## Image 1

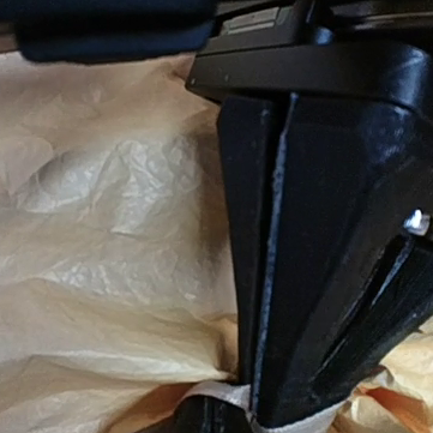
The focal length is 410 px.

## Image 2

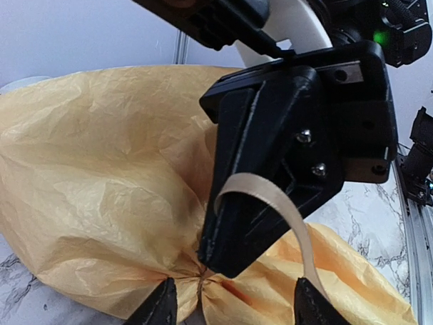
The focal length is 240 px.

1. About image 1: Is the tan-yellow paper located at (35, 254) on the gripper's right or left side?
Left.
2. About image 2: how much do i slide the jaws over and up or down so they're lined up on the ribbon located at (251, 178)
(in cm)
Right 0.5cm, up 4.9cm.
